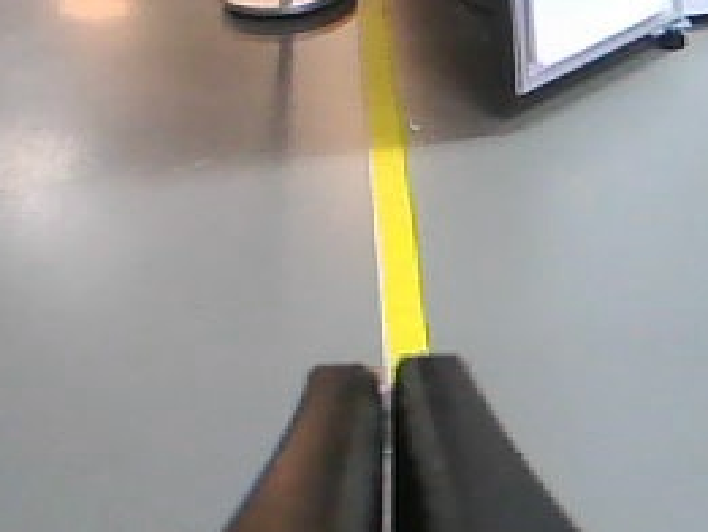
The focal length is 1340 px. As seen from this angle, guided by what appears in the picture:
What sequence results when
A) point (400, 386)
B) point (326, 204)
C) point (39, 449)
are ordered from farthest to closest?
point (326, 204), point (39, 449), point (400, 386)

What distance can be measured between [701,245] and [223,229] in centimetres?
66.4

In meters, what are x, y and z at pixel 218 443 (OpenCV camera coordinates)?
(-0.151, 0.196, 1.534)

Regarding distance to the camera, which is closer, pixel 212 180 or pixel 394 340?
pixel 394 340

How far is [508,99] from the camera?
2138 mm

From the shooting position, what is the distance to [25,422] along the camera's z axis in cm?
161.7

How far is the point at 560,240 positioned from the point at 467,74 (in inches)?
21.31

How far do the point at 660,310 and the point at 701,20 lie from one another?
0.84 meters

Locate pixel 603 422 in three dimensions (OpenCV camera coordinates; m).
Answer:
(0.269, 0.167, 1.473)

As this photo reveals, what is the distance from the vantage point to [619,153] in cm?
193.8

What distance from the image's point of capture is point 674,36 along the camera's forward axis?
7.232ft

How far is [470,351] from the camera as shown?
5.269 ft

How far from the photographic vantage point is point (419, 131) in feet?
6.83

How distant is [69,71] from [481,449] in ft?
8.07

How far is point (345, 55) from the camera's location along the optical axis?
2359 millimetres

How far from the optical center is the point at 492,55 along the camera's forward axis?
2.28 metres

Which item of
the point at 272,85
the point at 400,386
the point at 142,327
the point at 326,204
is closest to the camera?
the point at 400,386

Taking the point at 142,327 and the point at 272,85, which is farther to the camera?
the point at 272,85

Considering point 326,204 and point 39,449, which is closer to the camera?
point 39,449

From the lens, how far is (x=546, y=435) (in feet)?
4.82

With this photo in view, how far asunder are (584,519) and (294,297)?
0.54m

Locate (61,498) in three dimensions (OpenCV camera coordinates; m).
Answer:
(-0.316, 0.248, 1.501)

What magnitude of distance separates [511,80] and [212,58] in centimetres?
64.8
